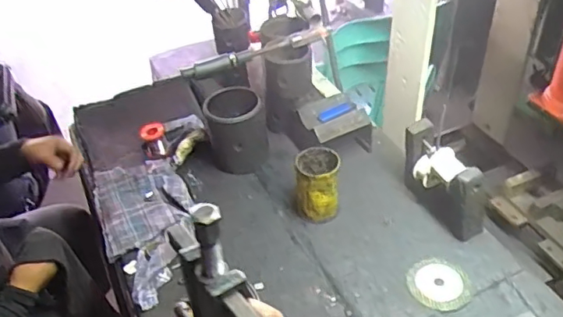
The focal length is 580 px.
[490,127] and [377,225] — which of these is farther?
[490,127]

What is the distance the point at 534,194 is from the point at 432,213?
14.17 inches

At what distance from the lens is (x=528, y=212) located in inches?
46.59

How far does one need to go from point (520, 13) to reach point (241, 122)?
0.75 metres

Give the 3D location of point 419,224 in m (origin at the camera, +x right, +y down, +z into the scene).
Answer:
(0.242, 0.115, 1.010)

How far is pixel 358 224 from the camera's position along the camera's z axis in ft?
3.33

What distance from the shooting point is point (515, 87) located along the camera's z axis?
1.46m

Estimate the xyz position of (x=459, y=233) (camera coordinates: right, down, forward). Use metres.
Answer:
(0.293, 0.124, 0.949)

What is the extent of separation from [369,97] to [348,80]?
20.0 cm

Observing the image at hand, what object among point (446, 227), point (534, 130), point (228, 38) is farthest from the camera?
point (534, 130)

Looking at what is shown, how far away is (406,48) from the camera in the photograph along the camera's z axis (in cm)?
126.5

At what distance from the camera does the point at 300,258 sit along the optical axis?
971 mm

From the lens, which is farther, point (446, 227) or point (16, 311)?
point (16, 311)

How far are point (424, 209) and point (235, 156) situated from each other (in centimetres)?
36.3

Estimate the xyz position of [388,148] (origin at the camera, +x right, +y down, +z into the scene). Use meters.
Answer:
(0.215, -0.020, 1.155)

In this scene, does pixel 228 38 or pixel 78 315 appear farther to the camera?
pixel 228 38

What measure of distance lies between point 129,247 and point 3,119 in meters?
0.29

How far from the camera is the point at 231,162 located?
1124 mm

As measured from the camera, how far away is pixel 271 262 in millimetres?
969

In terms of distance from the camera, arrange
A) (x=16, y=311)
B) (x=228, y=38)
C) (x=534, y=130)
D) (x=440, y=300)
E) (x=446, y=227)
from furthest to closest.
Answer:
(x=534, y=130), (x=228, y=38), (x=16, y=311), (x=446, y=227), (x=440, y=300)

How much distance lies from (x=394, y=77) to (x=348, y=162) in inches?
12.24

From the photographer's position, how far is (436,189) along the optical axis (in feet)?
3.24

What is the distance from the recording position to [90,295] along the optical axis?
1097 millimetres
